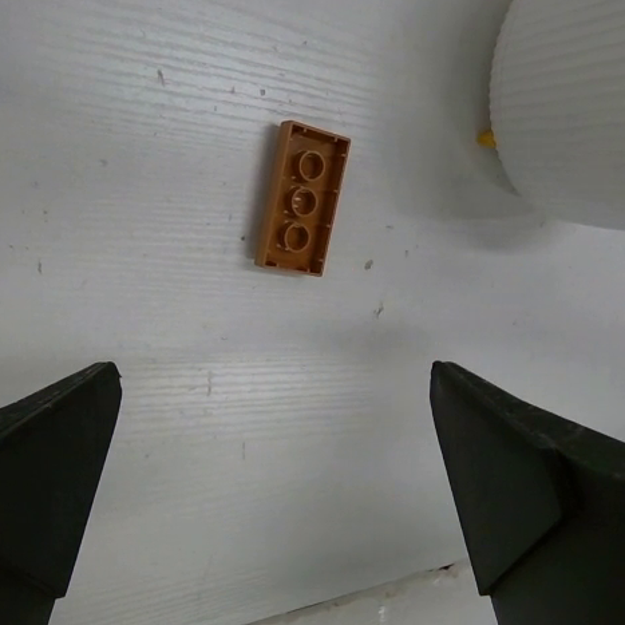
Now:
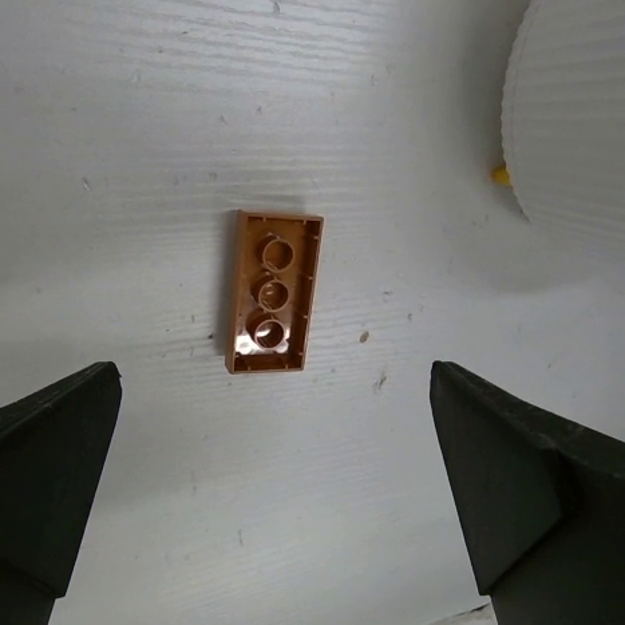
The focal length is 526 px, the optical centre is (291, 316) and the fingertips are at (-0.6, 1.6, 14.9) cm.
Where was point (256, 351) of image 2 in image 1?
[284, 251]
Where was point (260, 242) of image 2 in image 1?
[299, 151]
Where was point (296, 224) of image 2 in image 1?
[328, 141]
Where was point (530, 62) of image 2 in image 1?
[514, 47]
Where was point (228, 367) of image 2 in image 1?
[258, 263]
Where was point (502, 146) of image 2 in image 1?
[490, 117]
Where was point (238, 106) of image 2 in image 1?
[288, 36]
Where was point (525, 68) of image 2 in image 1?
[510, 53]
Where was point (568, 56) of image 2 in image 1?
[548, 35]
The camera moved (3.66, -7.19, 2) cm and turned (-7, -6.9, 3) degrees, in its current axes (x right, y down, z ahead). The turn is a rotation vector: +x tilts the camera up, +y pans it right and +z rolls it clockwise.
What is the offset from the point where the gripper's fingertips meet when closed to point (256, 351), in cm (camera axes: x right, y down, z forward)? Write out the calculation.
Match in image 1: (284, 251)
Lens distortion: small
Without the rotation = (284, 251) rotated by (7, 6.9, -3) degrees = (343, 183)
Shift in y = 183 - 351 = -168 px
Pixels from centre = 183 - 316 = -133 px
Depth = (focal length × move down - pixels from centre × move ahead) / shift = (526 × (-7.19) - (-133) × 2) / (-168) = (-3781.94 - (-266)) / (-168) = -3515.94 / (-168) = 20.9 cm
Right of the camera = (x - centre x) × depth / focal length = (256 - 291) × 20.9 / 526 = -1.4 cm
Down from the camera = (y - centre y) × depth / focal length = (351 - 316) × 20.9 / 526 = 1.4 cm
Offset = (right, down, depth) - fingertips = (-1.4, 1.4, 20.9) - (-0.6, 1.6, 14.9) = (-0.8, -0.2, 6.0) cm
Between the fingers? no
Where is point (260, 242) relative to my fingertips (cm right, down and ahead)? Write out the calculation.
Match in image 1: (299, 151)
Lens distortion: small
Without the rotation = (299, 151) rotated by (7, 6.9, -3) degrees = (354, 74)
Shift in y = 74 - 242 = -168 px
Pixels from centre = 74 - 316 = -242 px
Depth = (focal length × move down - pixels from centre × move ahead) / shift = (526 × (-7.19) - (-242) × 2) / (-168) = (-3781.94 - (-484)) / (-168) = -3297.94 / (-168) = 19.6 cm
Right of the camera = (x - centre x) × depth / focal length = (260 - 291) × 19.6 / 526 = -1.2 cm
Down from the camera = (y - centre y) × depth / focal length = (242 - 316) × 19.6 / 526 = -2.8 cm
Offset = (right, down, depth) - fingertips = (-1.2, -2.8, 19.6) - (-0.6, 1.6, 14.9) = (-0.6, -4.4, 4.7) cm
Between the fingers? no
